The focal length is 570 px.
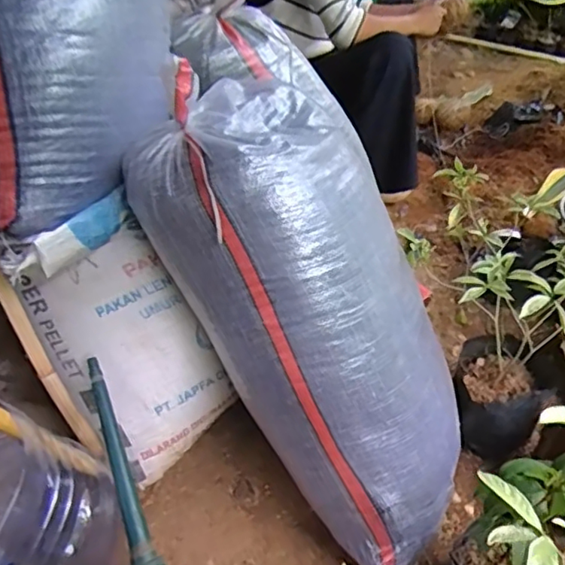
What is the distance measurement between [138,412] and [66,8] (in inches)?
21.48

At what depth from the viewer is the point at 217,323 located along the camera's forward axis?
0.72 metres

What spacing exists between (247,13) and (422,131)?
1.20m

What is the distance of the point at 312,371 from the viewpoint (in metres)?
0.69

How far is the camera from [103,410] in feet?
2.66

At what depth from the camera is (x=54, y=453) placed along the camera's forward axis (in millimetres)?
728

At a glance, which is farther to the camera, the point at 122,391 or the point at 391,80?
the point at 391,80

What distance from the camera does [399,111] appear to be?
1362 millimetres

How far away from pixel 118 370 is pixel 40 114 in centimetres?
37.1

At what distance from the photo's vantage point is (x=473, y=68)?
2589 mm

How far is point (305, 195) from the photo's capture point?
26.17 inches

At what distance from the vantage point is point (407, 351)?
2.412 feet

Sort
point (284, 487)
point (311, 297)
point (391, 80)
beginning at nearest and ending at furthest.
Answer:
point (311, 297) < point (284, 487) < point (391, 80)

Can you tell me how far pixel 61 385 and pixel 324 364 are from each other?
40.5cm

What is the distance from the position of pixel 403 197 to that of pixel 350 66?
0.41 m

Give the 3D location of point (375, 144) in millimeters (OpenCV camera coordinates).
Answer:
(234, -346, 1415)

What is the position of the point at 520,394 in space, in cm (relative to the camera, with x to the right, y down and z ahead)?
(38.4, 18.0, 90.3)

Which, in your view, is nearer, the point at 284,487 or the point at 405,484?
the point at 405,484

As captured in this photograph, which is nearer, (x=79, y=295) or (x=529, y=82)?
(x=79, y=295)

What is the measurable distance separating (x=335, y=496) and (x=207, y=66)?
26.65 inches

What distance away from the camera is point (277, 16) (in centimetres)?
144.4

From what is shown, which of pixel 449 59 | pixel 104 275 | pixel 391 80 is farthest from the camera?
pixel 449 59

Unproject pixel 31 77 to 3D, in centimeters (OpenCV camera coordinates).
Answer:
(-30.2, -24.7, 69.4)
